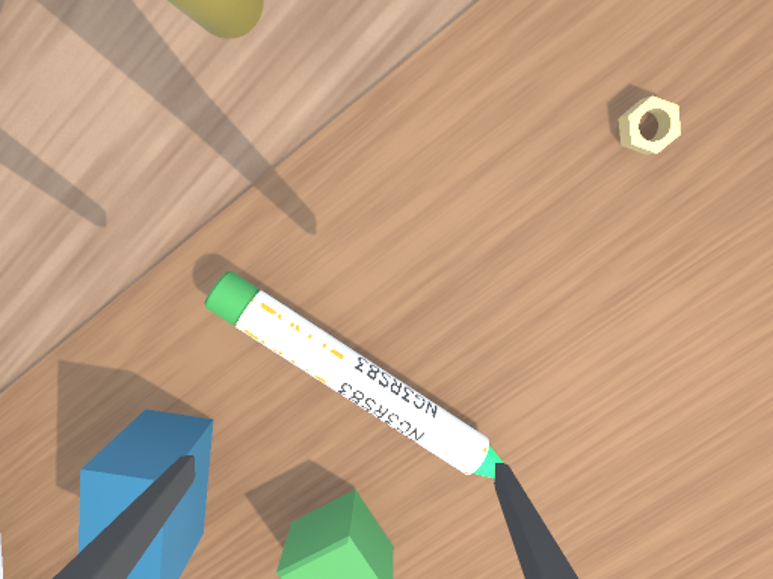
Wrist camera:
Operator: Check whether the end effector's approach axis comes within 40 mm of the spot at (x=571, y=421).
Robot: no
Operator: Check whether the end effector's approach axis comes within 30 mm of the cube at pixel (x=337, y=543).
Robot: no
Operator: Check whether the end effector's approach axis comes within 43 mm of the block at pixel (x=136, y=472).
Robot: no
Operator: Check whether the end effector's approach axis comes within 50 mm of the spot at (x=370, y=573).
Robot: no
Operator: Check whether the end effector's approach axis comes within 50 mm of the spot at (x=218, y=119).
Robot: no
Operator: Find the left/right offset of the nut relative to the tips of the gripper.
Robot: 101 mm right
Operator: How far must the end effector move forward until its tips are level with the marker?
Robot: about 70 mm
Operator: Advance the TCP 98 mm along its approach direction: would it remain short of the nut?
Robot: no
